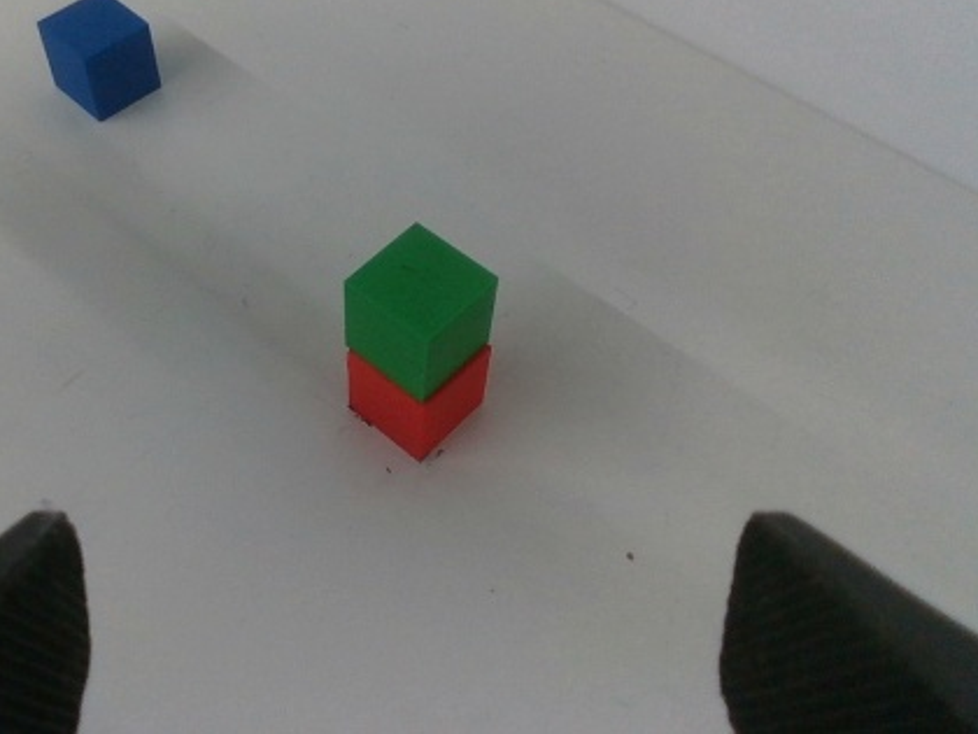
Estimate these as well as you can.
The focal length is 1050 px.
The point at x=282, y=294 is 0 cm above the tabletop.
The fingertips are 36 cm off the tabletop.
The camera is 47 cm above the tabletop.
